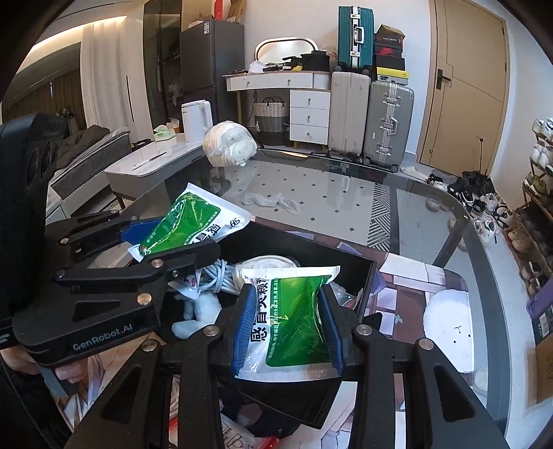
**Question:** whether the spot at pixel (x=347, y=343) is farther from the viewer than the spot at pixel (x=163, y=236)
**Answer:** no

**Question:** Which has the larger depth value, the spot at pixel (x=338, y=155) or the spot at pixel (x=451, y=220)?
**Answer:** the spot at pixel (x=338, y=155)

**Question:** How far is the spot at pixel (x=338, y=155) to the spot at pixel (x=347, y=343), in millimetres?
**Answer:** 1836 mm

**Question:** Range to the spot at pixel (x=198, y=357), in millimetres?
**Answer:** 60 mm

